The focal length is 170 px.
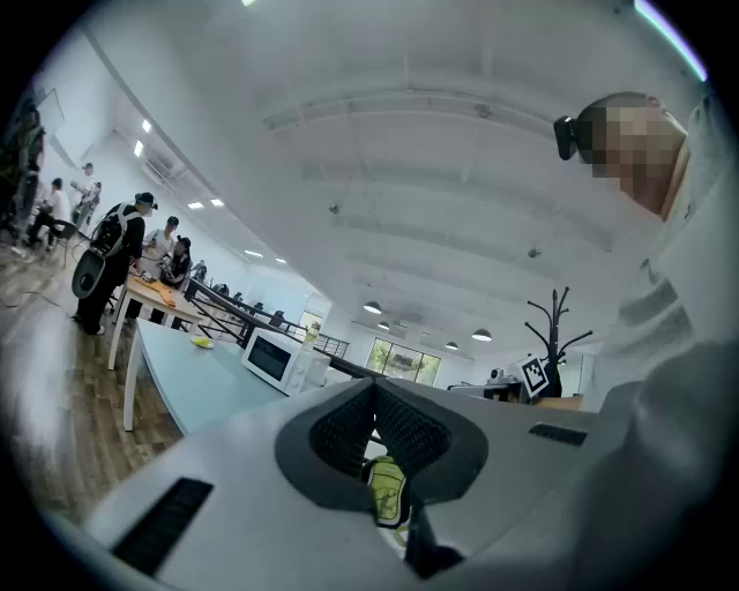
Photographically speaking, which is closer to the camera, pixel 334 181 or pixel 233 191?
pixel 233 191

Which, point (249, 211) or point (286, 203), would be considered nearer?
point (249, 211)

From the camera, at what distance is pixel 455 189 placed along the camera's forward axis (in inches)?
84.52

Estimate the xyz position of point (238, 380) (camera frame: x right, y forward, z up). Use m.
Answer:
(-0.639, 0.678, -0.415)

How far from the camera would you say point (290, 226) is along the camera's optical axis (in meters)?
3.04

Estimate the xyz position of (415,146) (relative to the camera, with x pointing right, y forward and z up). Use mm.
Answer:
(581, 1840, 1950)

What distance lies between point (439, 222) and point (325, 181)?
2175mm

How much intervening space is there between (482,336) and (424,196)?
350.4 centimetres

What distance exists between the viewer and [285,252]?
3.21m

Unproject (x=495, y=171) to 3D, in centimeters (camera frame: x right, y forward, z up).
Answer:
(162.2, 169.4, 160.4)

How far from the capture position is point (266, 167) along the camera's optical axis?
2048mm

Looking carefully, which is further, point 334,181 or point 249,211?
point 334,181

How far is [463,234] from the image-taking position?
2.84 metres

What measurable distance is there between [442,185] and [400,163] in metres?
0.69

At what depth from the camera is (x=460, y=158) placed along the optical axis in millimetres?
1767

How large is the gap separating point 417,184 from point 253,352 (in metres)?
2.77

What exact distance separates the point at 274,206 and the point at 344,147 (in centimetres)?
146.5

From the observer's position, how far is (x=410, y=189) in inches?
97.81

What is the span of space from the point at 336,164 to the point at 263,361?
115.68 inches

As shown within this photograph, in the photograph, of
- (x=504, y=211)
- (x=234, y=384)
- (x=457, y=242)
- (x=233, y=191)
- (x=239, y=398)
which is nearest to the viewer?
(x=239, y=398)

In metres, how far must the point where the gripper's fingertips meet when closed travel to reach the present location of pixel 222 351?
1.26

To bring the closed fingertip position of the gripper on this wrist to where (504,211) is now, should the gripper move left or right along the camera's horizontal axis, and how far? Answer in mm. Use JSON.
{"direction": "right", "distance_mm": 2002}

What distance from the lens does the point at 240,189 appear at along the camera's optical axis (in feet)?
6.12

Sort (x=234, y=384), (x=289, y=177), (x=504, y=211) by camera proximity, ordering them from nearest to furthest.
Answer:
(x=234, y=384) → (x=504, y=211) → (x=289, y=177)

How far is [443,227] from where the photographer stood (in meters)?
2.90

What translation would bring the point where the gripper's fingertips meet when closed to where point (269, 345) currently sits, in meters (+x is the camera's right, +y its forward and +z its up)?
(-0.565, 0.759, -0.228)

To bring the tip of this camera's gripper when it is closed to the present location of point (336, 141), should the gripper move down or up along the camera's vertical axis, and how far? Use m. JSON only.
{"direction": "up", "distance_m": 2.301}
